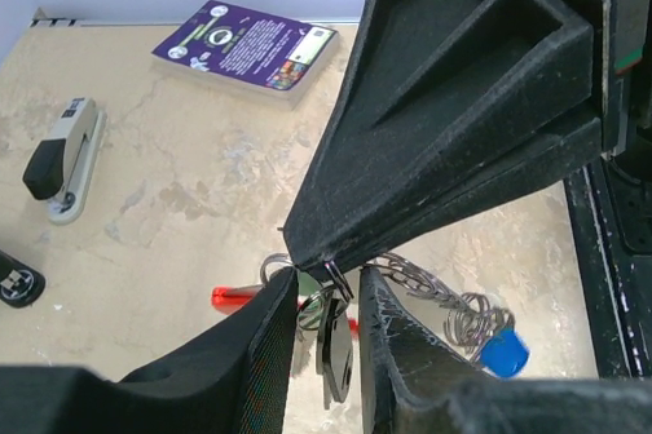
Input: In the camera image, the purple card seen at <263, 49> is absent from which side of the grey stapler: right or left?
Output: left
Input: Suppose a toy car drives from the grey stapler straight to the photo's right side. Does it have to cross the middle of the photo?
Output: yes
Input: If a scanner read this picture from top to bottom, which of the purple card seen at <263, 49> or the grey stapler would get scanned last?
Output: the grey stapler
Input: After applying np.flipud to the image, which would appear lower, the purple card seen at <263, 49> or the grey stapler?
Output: the purple card
